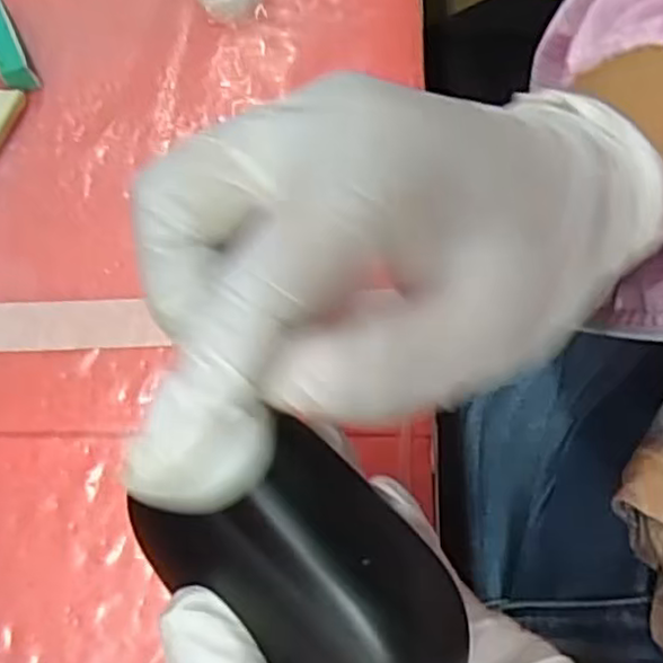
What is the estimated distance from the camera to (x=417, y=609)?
15.3cm

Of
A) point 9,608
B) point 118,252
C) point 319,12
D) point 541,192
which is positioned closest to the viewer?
point 541,192

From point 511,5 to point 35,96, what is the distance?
1.083 ft

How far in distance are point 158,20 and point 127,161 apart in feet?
0.21

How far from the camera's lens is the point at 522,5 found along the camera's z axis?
1.675ft

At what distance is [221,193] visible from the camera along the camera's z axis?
6.14 inches

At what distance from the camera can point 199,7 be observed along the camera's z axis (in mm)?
327

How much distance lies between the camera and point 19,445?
0.887 ft

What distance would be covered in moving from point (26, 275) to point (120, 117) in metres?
0.08

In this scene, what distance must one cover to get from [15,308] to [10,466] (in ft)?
0.20

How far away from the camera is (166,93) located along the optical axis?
317 mm

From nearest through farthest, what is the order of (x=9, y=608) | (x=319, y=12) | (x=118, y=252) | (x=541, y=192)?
(x=541, y=192), (x=9, y=608), (x=118, y=252), (x=319, y=12)

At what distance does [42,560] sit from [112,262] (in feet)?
0.37

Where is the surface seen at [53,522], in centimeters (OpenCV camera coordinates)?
(-9.6, 6.6, 26.2)

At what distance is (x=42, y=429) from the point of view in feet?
0.90

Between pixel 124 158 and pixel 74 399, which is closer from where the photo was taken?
pixel 74 399

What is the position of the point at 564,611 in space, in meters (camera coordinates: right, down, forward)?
(0.095, 0.115, 0.315)

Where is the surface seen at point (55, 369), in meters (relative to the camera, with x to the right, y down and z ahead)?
(-0.101, 0.014, 0.280)

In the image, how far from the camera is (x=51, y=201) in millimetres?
303

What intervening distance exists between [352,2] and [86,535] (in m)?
0.24

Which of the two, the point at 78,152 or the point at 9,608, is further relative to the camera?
the point at 78,152

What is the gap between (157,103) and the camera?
31.6cm

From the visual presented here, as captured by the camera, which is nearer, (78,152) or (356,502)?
(356,502)
